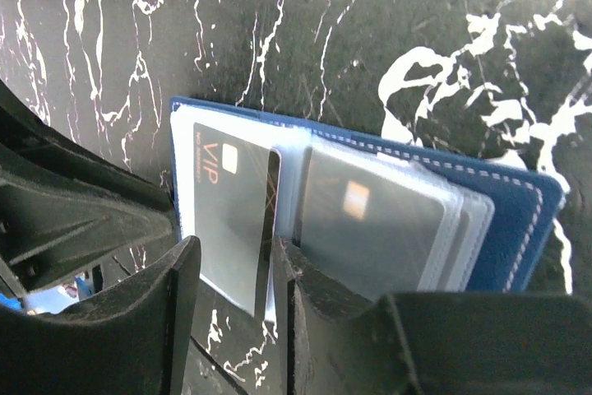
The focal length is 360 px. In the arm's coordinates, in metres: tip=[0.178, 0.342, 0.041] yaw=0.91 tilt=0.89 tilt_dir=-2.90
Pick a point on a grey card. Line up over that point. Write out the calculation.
Grey card: pixel (228, 206)
Spot straight below the gripper: (253, 234)
Error right in the picture ≈ -0.015 m
Error up in the picture ≈ 0.010 m
Picture right, in the arm's axes = (cos(yaw), sin(yaw)) = (cos(0.91), sin(0.91)) = (0.614, 0.790)
Picture up, in the arm's axes = (-sin(yaw), cos(yaw)) = (-0.790, 0.614)
Move = error right · picture right + error up · picture up = -0.015 · (0.614, 0.790) + 0.010 · (-0.790, 0.614) = (-0.017, -0.006) m
Goal = tip + move = (0.178, 0.342) + (-0.017, -0.006) = (0.161, 0.336) m
Length of the move = √((-0.017)² + (-0.006)²) = 0.018 m
Lined up already (within 0.02 m)? 0.018 < 0.02, so yes
